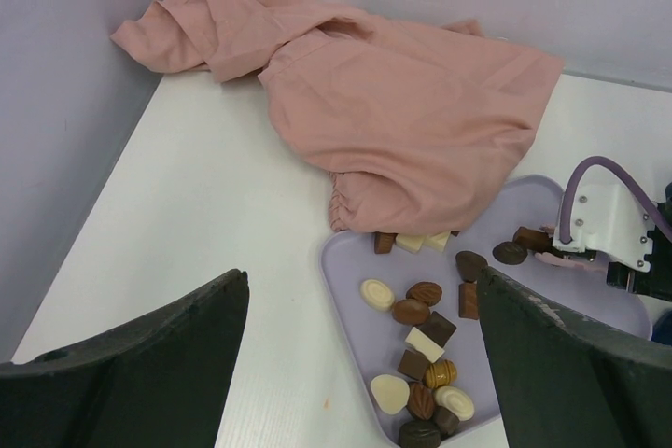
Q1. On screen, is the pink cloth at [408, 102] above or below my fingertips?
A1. The pink cloth at [408, 102] appears above the fingertips in the photo.

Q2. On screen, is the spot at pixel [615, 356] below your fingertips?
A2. Yes.

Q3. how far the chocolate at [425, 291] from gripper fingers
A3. The gap is 26.3 cm.

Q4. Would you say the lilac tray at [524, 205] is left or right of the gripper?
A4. Should be right.

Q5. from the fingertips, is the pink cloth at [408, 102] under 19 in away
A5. Yes

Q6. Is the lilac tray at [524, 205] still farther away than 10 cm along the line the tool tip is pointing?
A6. Yes

